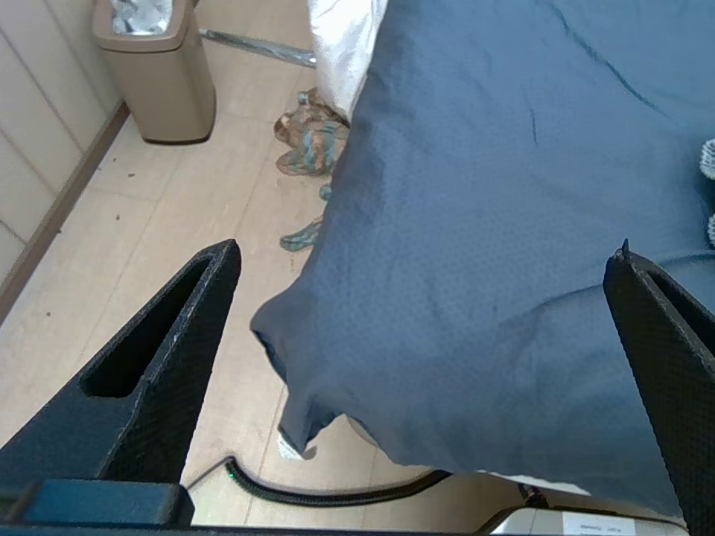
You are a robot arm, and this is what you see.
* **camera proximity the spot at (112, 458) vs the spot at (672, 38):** The spot at (112, 458)
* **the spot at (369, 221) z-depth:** 405 mm
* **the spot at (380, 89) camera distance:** 501 mm
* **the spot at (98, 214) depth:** 1162 mm
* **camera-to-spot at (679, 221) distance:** 431 mm
